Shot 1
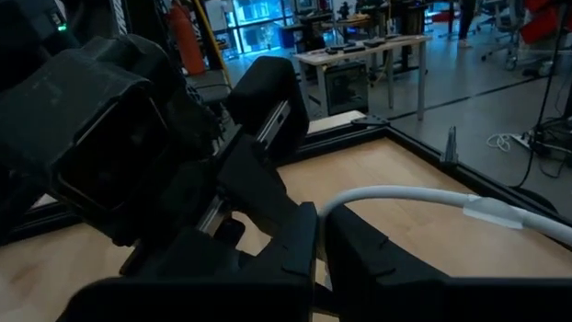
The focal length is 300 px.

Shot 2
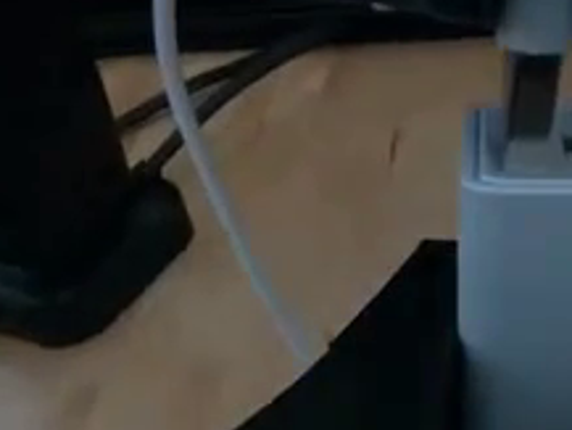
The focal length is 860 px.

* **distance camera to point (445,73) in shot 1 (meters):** 3.7
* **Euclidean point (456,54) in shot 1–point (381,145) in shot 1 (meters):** 4.7
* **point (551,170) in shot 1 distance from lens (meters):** 1.7
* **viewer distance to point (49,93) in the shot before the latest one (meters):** 0.1
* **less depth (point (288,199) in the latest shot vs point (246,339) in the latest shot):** point (246,339) in the latest shot
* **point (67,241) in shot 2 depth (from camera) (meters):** 0.3
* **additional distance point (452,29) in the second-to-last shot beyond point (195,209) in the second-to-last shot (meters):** 4.3
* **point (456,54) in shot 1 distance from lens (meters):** 4.4
